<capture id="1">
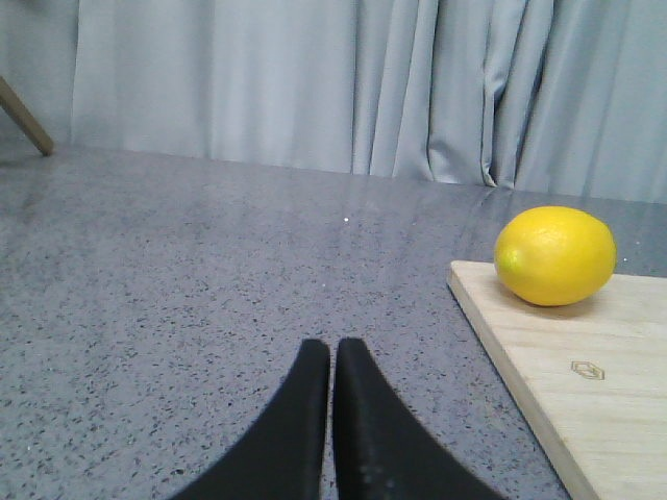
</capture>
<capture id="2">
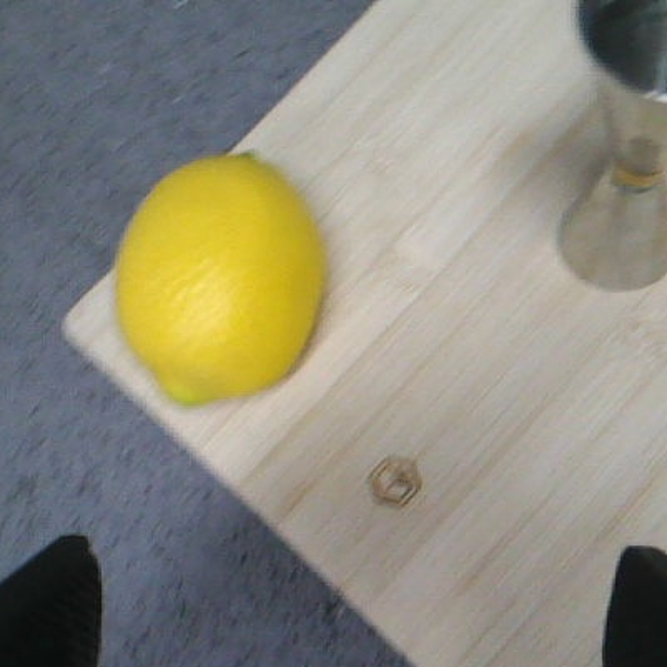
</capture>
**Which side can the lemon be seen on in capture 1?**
Right

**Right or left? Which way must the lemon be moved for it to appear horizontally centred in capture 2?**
Right

